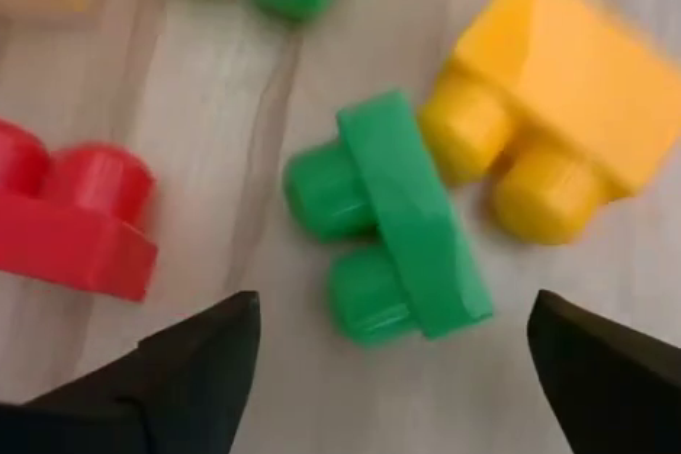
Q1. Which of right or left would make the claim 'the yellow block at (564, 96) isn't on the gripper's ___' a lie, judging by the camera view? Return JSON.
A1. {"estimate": "right"}

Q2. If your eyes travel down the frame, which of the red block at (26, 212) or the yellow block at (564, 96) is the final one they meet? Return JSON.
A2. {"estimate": "the red block"}

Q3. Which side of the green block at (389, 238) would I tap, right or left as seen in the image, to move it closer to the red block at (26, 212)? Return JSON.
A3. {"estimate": "right"}

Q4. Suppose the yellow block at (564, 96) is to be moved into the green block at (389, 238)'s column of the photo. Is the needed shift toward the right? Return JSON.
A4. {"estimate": "no"}

